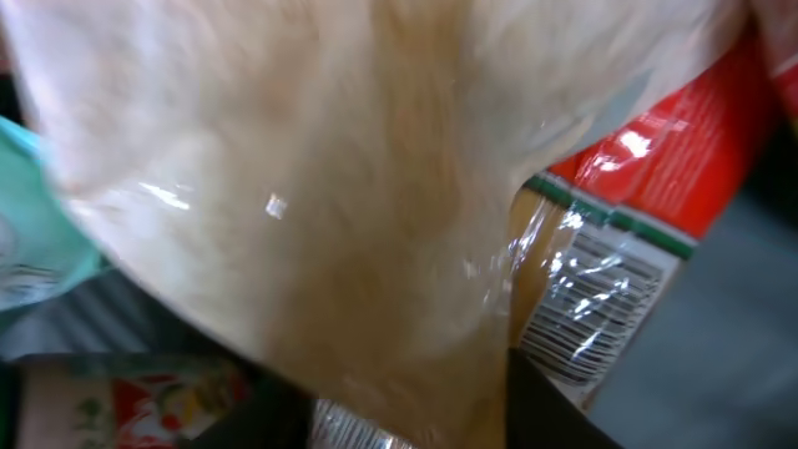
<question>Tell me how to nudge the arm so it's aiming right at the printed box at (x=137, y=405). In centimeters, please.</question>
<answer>left: 6.6, then down: 1.5</answer>
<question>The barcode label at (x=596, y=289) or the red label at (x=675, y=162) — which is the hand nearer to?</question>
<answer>barcode label</answer>
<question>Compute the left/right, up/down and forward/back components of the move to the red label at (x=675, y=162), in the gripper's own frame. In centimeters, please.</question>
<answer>right: 6.2, then up: 4.5, then forward: 1.6</answer>
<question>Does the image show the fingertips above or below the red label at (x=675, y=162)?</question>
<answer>below</answer>
